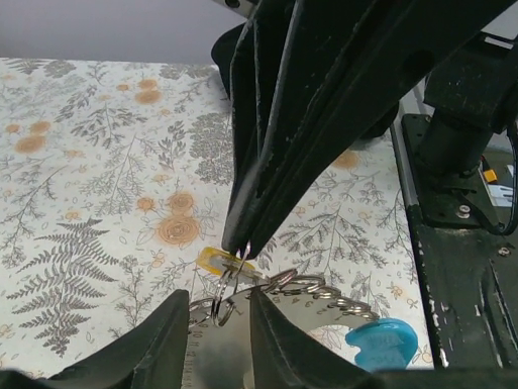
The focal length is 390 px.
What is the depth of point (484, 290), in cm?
34.6
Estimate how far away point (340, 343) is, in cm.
32.1
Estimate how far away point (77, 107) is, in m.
0.575
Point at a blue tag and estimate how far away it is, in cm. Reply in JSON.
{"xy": [387, 343], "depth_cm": 17.1}
